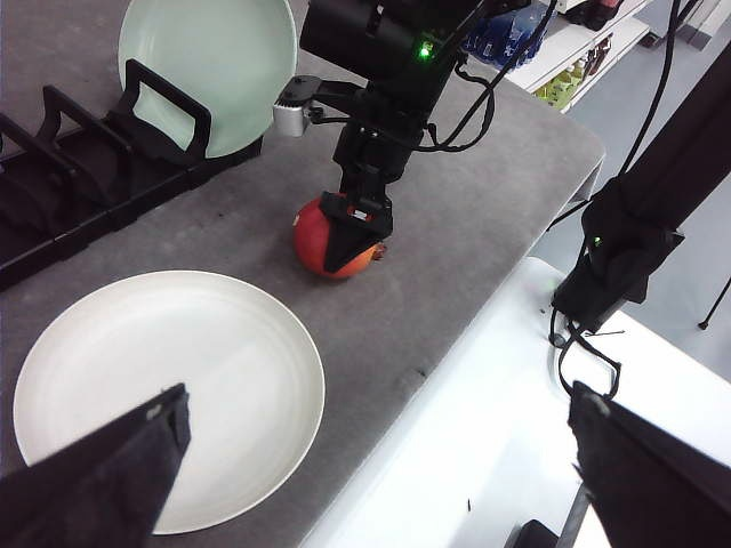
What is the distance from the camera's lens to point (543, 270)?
0.609 m

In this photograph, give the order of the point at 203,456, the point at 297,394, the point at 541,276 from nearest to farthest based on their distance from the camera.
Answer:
the point at 203,456 → the point at 297,394 → the point at 541,276

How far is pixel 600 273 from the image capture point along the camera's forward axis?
1.652 feet

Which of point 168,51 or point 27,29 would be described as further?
point 27,29

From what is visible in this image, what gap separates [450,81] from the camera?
33.63 inches

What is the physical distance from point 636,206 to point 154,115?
473 mm

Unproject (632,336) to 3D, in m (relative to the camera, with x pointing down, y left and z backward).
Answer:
(0.069, -0.277, -0.573)

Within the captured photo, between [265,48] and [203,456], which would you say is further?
[265,48]

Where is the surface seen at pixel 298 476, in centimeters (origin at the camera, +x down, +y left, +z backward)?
(14.7, 5.9, -37.6)

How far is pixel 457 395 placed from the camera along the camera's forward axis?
46.2 centimetres

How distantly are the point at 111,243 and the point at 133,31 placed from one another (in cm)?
24.0

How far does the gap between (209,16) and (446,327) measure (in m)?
0.399

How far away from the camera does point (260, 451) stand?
1.219 feet

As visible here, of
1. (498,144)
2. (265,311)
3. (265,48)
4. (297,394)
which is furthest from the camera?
(498,144)

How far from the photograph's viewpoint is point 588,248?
501mm

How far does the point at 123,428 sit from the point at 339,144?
0.357 m

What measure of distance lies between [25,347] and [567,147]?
758 mm

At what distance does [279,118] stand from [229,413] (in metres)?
0.227

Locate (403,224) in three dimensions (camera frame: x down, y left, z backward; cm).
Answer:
(-5.6, -2.7, -59.0)

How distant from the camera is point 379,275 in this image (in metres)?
0.527

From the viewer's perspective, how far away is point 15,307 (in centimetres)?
39.4

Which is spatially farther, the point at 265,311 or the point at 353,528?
the point at 265,311

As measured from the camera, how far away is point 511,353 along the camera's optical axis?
0.511 metres
